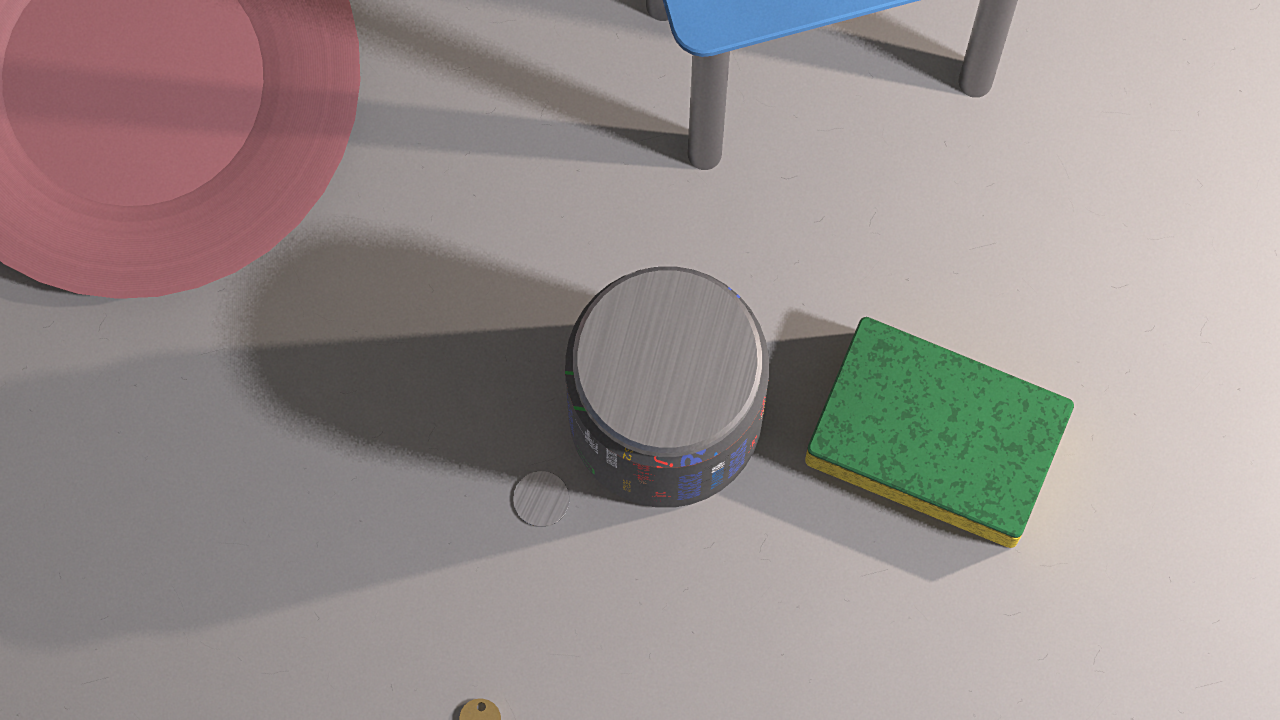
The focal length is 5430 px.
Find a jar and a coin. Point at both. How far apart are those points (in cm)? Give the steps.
Jar: at (666, 386), depth: about 224.9 cm
Coin: at (541, 499), depth: about 238.7 cm
Gap in the image plane: about 7.4 cm
Depth gap = 238.7 - 224.9 = 13.8 cm
Total distance = sqrt(gap in the image plane^2 + depth gap^2) = sqrt(7.4^2 + 13.8^2) = 15.7 cm
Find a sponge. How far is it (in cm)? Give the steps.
Location: (938, 432)
Edges: (832, 389), (1045, 475)
Span in pixels = sqrt((1045 - 832)^2 + (475 - 389)^2) = 230 px
True span: about 9.9 cm
Distance from the camera = focal length * true span / span in pixels = 5430 * 9.9 / 230 = 233.7 cm
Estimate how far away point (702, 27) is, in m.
2.175
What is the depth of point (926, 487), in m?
2.350
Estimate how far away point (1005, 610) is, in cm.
238.1
